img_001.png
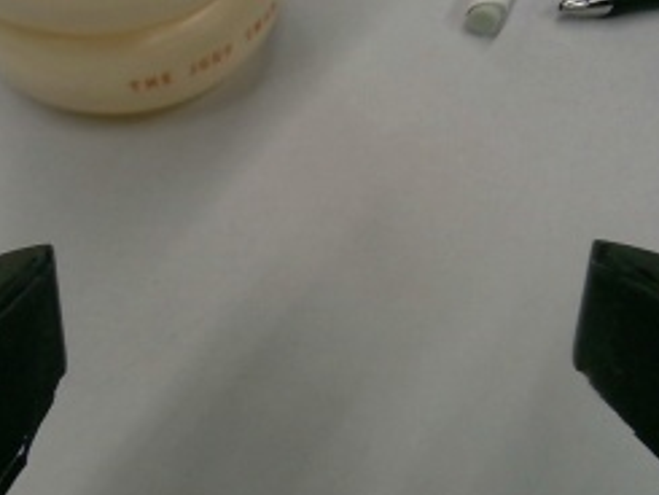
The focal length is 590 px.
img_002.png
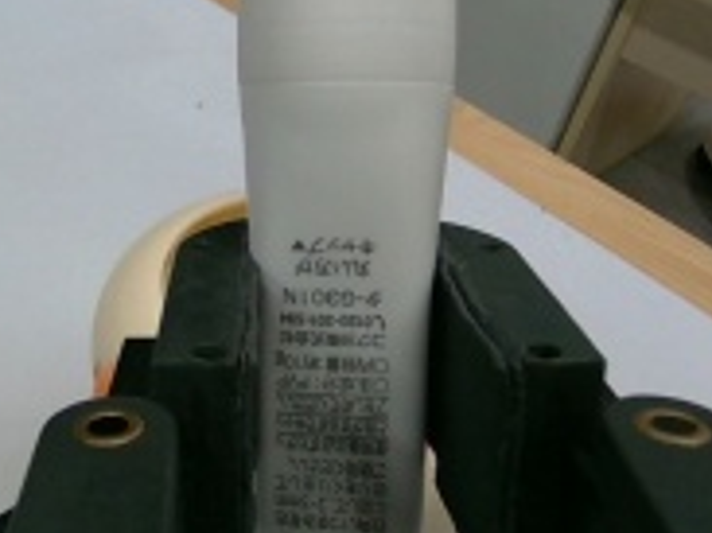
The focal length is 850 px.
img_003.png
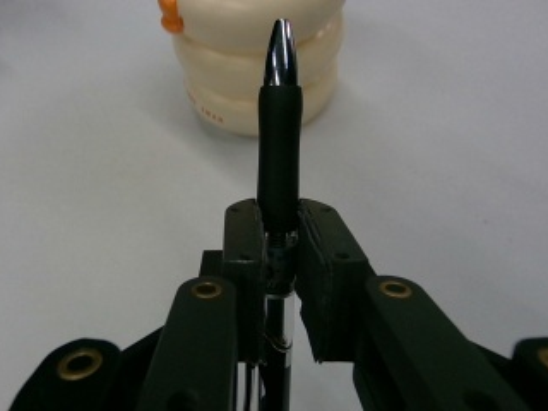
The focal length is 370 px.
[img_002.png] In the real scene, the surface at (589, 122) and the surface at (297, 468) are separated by one thousand six hundred eleven millimetres, point to point.
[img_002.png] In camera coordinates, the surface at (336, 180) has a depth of eighty-five millimetres.
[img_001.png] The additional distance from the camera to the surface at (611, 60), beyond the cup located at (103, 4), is seventy-five millimetres.
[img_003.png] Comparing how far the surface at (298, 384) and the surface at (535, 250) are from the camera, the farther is the surface at (535, 250).
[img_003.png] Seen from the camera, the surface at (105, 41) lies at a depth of three hundred four millimetres.
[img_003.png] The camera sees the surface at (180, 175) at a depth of two hundred thirty-four millimetres.
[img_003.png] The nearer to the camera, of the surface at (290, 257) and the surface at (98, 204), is the surface at (290, 257).
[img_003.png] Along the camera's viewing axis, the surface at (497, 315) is one hundred ninety millimetres out.
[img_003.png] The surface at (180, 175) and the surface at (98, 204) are fifty-four millimetres apart.
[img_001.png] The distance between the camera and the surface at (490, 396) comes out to one hundred fifty-one millimetres.
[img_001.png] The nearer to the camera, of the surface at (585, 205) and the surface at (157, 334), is the surface at (157, 334).
